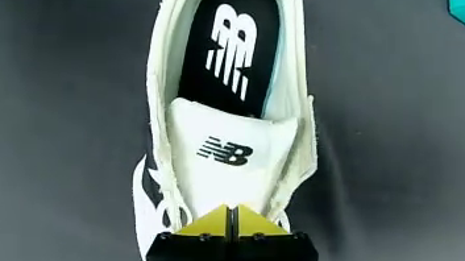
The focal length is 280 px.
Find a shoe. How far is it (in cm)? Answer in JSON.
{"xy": [223, 143], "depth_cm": 12.3}
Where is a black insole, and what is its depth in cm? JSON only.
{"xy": [232, 42], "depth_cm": 17.3}
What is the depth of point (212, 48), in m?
0.174
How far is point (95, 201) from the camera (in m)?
0.211
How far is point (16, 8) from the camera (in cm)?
19.5
